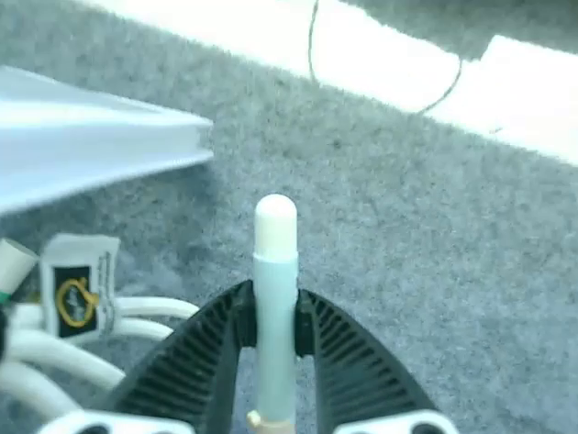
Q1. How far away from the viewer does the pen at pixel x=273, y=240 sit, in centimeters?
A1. Depth: 11.9 centimeters.

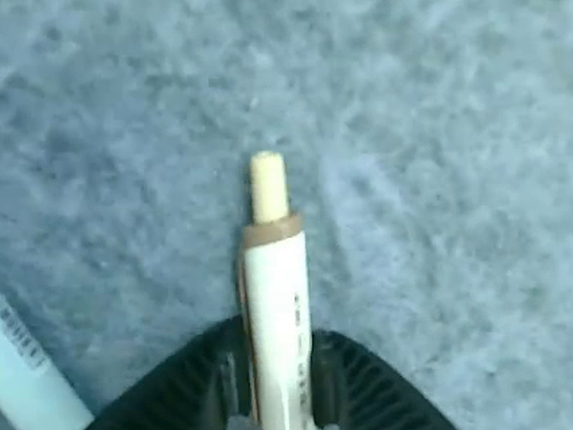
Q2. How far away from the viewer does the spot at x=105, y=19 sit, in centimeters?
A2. Depth: 9.8 centimeters.

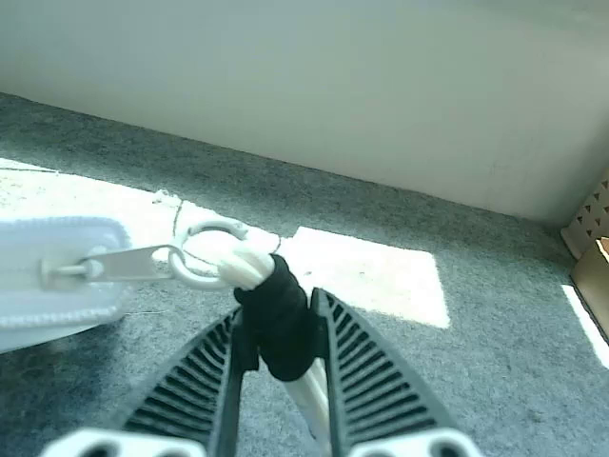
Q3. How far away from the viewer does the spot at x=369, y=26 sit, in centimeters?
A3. Depth: 40.6 centimeters.

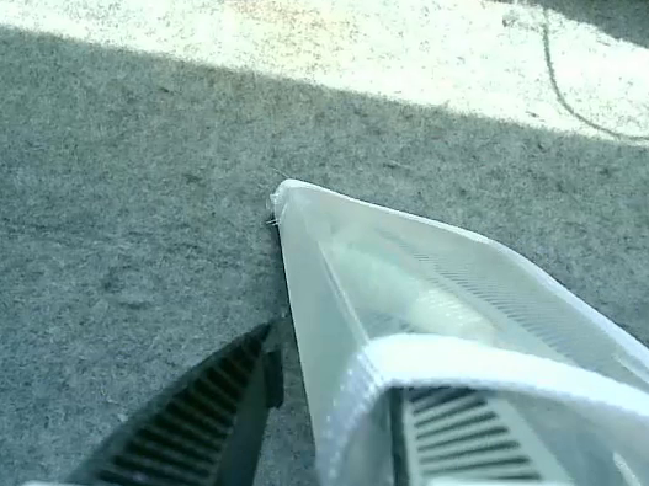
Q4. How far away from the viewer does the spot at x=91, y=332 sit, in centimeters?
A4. Depth: 28.5 centimeters.

